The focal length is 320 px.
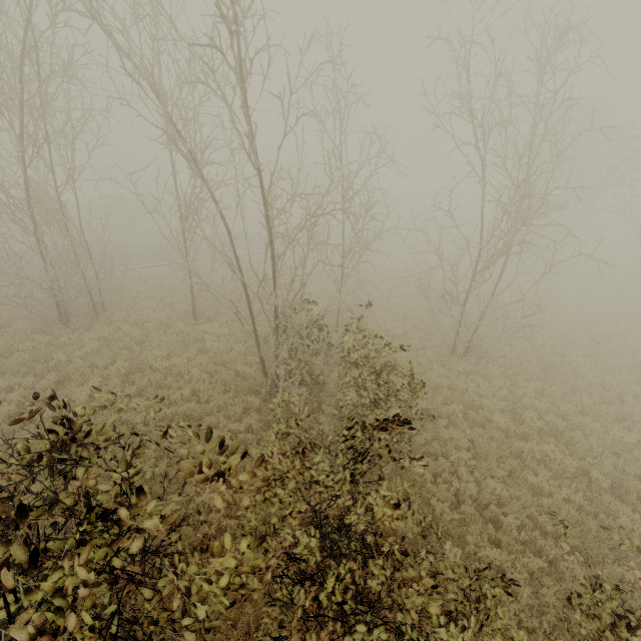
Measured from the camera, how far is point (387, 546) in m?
2.57

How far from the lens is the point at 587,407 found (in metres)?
10.4

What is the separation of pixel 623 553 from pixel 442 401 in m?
4.98

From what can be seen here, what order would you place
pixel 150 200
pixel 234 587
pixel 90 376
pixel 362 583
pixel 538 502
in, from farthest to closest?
pixel 150 200 → pixel 90 376 → pixel 538 502 → pixel 362 583 → pixel 234 587

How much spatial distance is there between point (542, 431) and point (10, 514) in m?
11.9

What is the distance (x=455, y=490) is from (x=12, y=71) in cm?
1711

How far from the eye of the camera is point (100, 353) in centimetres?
1168

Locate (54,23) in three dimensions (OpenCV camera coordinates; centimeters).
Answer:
(-779, -870, 939)

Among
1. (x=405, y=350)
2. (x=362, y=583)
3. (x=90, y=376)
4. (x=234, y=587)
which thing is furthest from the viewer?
(x=90, y=376)

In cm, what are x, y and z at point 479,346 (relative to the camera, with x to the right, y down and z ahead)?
(625, 100, 1261)

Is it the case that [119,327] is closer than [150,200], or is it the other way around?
[119,327]

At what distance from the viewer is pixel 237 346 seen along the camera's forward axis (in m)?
12.8

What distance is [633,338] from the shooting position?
15734mm

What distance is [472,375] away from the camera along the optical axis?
12.0 m

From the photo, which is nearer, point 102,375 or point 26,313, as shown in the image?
point 102,375

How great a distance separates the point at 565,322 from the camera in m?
16.6

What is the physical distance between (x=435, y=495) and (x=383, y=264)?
18772mm

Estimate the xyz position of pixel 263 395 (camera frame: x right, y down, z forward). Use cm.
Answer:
(-184, 243, 1045)

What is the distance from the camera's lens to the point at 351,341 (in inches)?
241

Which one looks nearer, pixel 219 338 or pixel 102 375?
pixel 102 375
